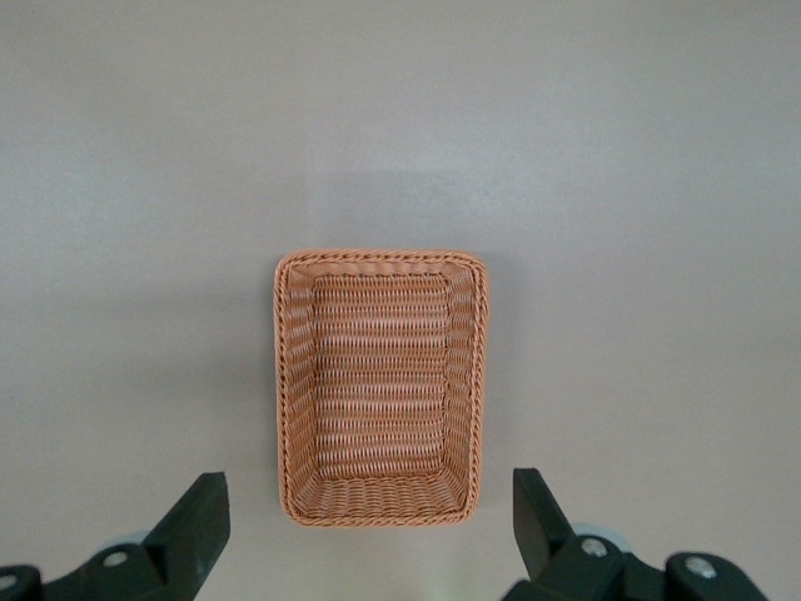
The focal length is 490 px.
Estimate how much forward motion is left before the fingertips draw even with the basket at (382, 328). approximately 44.7 centimeters
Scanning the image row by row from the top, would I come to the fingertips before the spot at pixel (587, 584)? yes
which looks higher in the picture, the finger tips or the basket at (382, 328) the basket at (382, 328)
